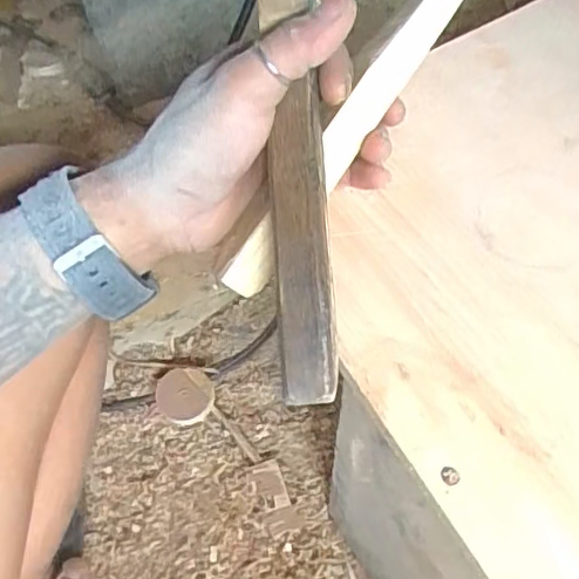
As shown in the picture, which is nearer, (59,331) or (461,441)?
(461,441)

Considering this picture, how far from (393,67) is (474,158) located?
0.075m

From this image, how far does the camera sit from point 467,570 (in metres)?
0.270

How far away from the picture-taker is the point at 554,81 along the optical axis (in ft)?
1.190

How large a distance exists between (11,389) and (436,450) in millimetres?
210

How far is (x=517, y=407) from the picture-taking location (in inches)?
10.67

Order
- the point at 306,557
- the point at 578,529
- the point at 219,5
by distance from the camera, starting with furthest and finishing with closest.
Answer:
the point at 219,5, the point at 306,557, the point at 578,529

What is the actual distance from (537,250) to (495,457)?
0.102 m

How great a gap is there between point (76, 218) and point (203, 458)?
36.2 cm

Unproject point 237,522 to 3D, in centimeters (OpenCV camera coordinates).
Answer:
(-4.3, 19.4, 55.6)

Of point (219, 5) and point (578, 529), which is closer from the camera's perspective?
point (578, 529)

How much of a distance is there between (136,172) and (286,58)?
0.250ft

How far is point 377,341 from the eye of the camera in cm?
28.9

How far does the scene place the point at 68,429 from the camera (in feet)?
1.288

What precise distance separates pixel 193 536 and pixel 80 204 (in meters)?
0.368

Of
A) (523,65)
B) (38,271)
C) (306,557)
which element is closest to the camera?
(38,271)

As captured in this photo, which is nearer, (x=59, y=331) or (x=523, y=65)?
(x=59, y=331)

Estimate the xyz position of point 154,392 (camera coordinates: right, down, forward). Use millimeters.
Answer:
(-127, 96, 625)

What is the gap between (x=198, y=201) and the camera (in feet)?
0.917

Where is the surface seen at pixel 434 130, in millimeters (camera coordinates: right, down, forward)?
(76, -84, 350)

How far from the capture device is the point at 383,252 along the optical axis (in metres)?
0.309

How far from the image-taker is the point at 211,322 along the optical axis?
667 mm

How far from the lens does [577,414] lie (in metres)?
0.269
